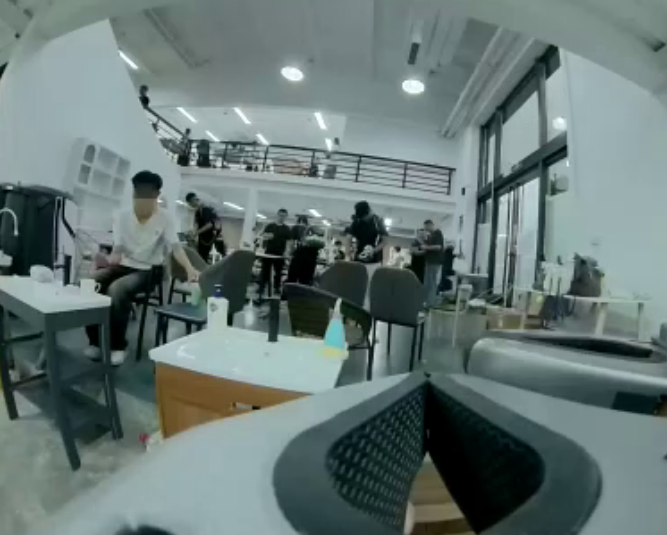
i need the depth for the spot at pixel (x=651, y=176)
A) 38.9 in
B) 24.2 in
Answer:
A
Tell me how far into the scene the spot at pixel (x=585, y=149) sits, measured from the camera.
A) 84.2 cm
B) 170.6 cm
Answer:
B
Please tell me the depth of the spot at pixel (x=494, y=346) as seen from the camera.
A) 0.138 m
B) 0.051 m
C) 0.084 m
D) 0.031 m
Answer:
C
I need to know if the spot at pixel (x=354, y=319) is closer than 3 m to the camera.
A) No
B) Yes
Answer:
B
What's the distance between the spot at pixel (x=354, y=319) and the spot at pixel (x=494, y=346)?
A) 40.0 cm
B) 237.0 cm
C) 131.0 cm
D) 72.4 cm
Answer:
C
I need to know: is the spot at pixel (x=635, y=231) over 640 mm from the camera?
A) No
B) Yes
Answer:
B
